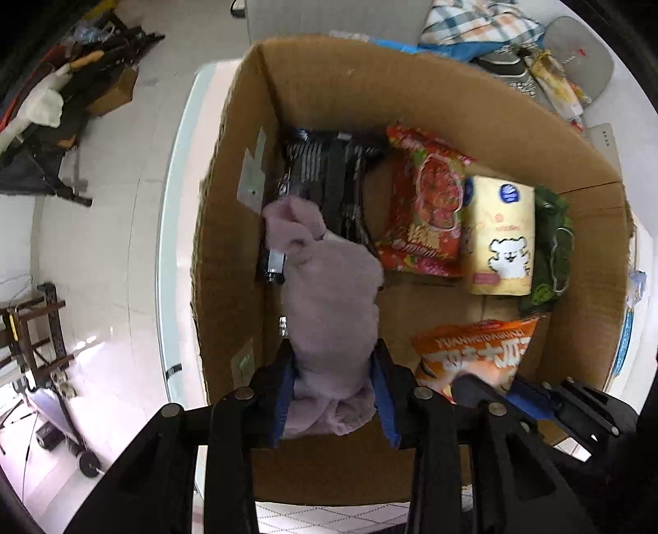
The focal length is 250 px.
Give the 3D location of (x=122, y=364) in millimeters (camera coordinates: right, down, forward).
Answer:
(-1067, 433, 911)

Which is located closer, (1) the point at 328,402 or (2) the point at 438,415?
(2) the point at 438,415

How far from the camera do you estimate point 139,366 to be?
36.13 inches

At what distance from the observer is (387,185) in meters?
0.185

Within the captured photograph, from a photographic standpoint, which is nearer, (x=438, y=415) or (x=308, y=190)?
(x=438, y=415)

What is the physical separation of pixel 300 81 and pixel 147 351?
4.058 feet

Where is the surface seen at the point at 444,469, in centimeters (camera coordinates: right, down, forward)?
(2.8, 4.7, 4.5)

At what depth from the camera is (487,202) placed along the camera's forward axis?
153 mm

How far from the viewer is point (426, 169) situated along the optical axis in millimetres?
155

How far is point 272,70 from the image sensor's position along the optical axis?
99 mm

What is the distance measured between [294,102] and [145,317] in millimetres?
1131

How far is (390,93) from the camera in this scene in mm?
117

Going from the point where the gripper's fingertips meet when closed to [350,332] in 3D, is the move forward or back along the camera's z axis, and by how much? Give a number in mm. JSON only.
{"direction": "back", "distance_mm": 36}

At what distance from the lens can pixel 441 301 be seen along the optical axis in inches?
7.93

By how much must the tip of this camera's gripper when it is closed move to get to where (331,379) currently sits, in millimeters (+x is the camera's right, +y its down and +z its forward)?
(1, 6, -34)

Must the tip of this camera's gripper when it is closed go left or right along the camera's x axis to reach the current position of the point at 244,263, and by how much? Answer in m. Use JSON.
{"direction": "left", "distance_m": 0.049}

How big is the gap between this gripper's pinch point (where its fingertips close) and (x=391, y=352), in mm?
92

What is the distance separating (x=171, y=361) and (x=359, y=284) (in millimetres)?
221

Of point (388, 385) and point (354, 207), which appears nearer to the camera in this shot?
point (388, 385)

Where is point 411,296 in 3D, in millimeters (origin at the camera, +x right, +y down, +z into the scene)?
(66, 14, 199)

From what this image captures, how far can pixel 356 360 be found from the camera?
0.317 feet

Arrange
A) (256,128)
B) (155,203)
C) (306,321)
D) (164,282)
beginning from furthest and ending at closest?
(155,203) > (164,282) > (256,128) > (306,321)

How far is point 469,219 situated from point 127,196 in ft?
4.060

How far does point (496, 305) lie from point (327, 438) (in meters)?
0.193

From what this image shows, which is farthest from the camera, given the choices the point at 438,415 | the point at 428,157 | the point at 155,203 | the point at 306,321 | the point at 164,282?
the point at 155,203

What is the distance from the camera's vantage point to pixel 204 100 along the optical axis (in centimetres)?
17.1

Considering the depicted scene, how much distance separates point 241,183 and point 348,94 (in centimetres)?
8.5
